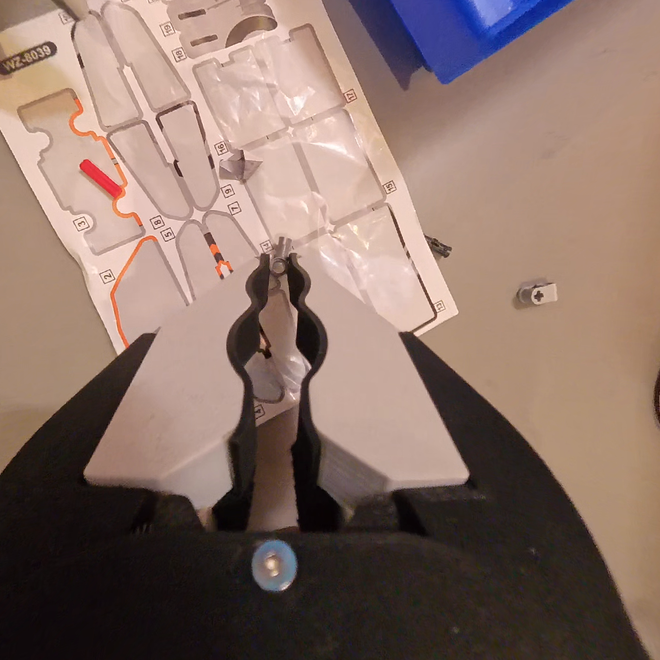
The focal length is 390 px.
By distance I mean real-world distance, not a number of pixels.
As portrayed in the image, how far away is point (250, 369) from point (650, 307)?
0.197 metres

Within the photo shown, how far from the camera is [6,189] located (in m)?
0.124

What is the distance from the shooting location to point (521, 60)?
6.84 inches

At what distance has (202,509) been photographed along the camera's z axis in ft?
0.253

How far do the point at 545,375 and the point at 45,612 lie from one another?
0.680 ft

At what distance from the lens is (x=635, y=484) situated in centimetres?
22.9

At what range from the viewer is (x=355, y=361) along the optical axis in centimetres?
8.9

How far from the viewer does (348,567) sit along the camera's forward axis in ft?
0.174

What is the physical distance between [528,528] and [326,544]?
0.031 m

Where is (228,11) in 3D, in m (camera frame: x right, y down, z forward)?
(-0.040, -0.123, 0.135)

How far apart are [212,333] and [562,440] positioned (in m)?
0.190

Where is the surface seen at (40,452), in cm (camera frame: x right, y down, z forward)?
(-5.0, 2.1, 6.3)

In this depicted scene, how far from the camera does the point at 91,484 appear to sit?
0.197ft

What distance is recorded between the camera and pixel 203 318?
0.095 metres

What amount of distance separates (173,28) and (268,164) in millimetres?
61

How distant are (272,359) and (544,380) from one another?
0.430 feet

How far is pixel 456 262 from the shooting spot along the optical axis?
18.2 cm

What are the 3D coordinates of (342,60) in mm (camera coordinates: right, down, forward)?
(3, -110, 151)
